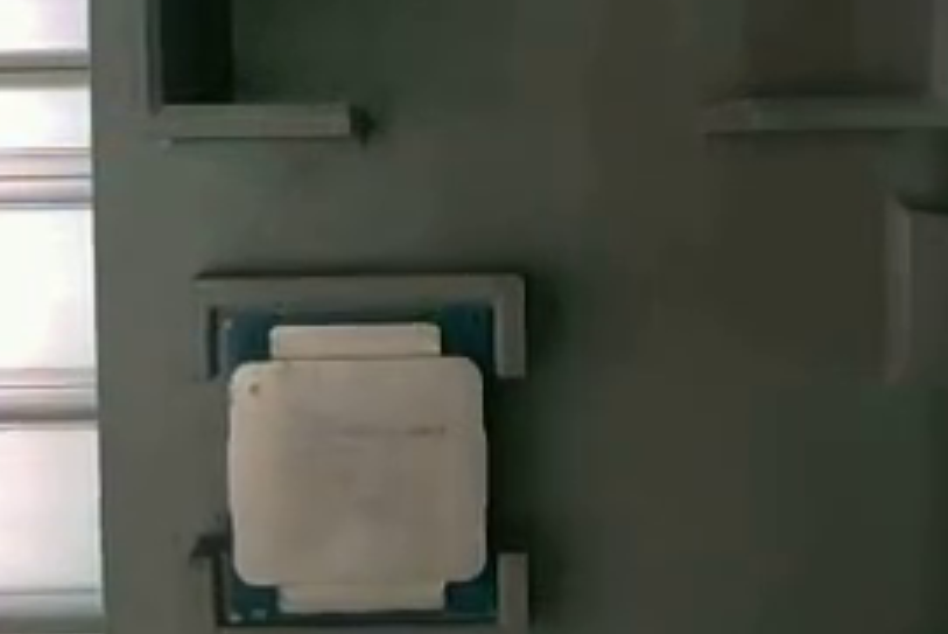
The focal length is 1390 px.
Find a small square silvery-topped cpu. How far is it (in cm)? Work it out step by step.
Location: (355, 425)
Edge pixels: (353, 328), (361, 615)
Span in pixels = √((361 - 353)² + (615 - 328)²) = 287 px
Physical span ≈ 4.9 cm
Depth = focal length · physical span / span in pixels = 1390 · 4.9 / 287 = 23.7 cm
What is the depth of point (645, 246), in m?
0.25
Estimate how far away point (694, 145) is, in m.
0.25
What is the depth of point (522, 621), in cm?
23.7
